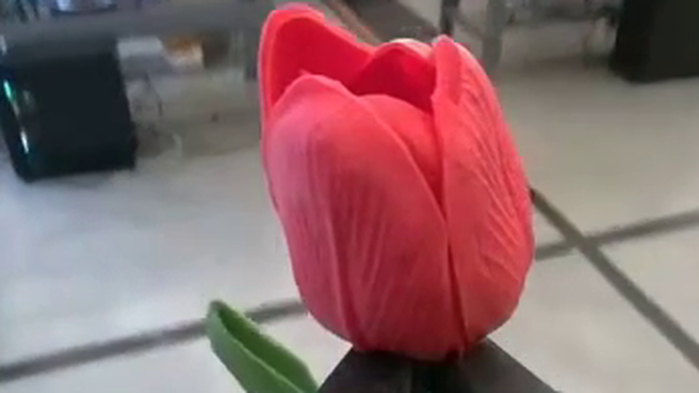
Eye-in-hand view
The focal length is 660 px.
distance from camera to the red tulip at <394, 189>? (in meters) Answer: Maybe 0.084 m.
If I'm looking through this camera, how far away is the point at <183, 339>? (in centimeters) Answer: Roughly 189.9 cm from the viewpoint.
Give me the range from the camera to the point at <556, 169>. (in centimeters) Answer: Depth: 275.9 cm.
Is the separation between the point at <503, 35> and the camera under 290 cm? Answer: Nope.
